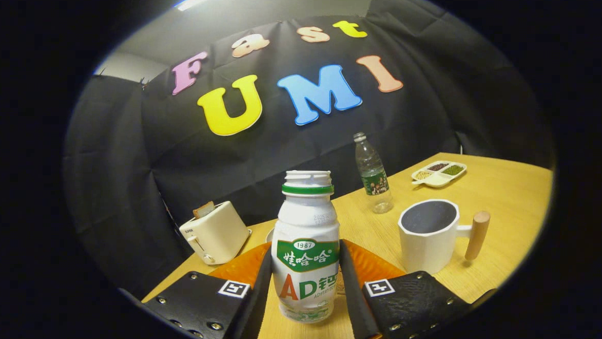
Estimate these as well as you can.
How far is pixel 381,58 from me, looking through this camera? Roughly is fine. Spell it out.
Answer: six hundred sixty-four millimetres
How far is the cup at 428,236 from where the picture was taken? Roughly is fine. Spell it out.
Answer: one hundred thirteen millimetres
How much distance separates the camera from the cream toaster at 215,236? Roughly is fine. Spell it out.
Answer: three hundred sixty-seven millimetres
